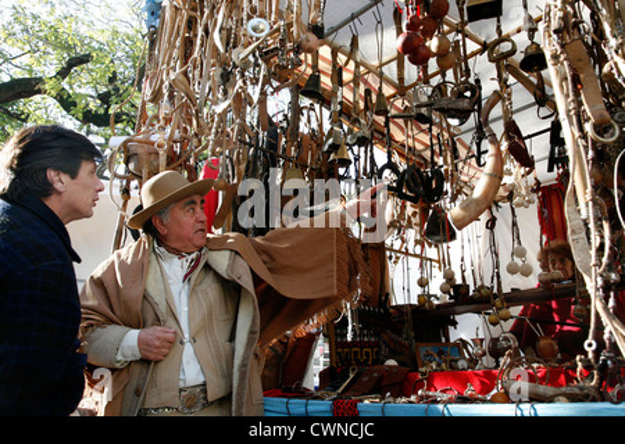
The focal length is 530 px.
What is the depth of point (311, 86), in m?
2.518
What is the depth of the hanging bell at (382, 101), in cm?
282.8
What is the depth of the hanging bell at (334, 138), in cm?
265.6
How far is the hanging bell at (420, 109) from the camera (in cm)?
232.4
